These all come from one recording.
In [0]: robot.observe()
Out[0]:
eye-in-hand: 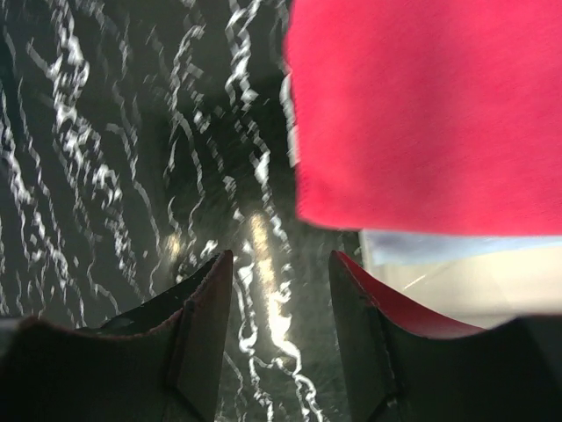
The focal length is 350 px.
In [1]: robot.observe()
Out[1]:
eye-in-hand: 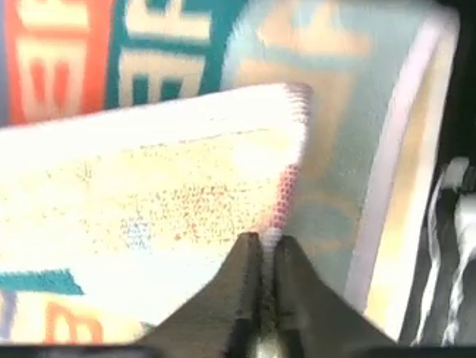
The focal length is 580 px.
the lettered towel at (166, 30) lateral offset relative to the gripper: Left: 0.04 m.
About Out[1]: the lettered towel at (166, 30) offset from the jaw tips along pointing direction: 0.11 m.
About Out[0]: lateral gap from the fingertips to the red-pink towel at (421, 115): Right: 0.08 m.
